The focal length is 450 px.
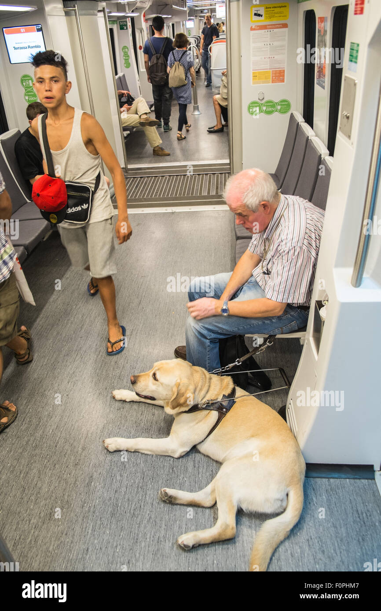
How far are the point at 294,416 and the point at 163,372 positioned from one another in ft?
2.72

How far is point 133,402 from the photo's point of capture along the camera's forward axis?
3182mm

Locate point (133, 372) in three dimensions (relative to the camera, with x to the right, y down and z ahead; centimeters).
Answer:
(-45, 52, 347)

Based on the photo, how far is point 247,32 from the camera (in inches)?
222

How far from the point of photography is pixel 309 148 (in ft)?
13.3

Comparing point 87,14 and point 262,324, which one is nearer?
point 262,324

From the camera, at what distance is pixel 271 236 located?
272cm

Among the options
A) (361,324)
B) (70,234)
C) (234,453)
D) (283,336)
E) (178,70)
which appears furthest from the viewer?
(178,70)

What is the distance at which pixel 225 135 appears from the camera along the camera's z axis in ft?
31.6

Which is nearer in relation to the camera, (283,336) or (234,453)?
(234,453)

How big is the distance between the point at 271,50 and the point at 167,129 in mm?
5149

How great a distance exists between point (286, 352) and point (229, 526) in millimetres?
1632

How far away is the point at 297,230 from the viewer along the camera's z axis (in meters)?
2.50

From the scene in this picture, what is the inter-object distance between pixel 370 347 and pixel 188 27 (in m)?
23.8

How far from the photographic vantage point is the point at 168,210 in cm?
645

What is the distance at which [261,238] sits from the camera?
9.41 feet

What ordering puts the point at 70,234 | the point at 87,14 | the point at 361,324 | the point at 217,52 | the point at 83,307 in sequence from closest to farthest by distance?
the point at 361,324 → the point at 70,234 → the point at 83,307 → the point at 87,14 → the point at 217,52

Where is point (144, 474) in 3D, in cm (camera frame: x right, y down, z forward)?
(-27, 100, 264)

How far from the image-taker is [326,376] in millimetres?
2195

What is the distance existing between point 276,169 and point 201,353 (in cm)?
390

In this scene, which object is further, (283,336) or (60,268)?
(60,268)

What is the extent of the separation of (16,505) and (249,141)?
534 centimetres

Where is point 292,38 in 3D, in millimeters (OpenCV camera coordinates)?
(1286, -3375, 5645)
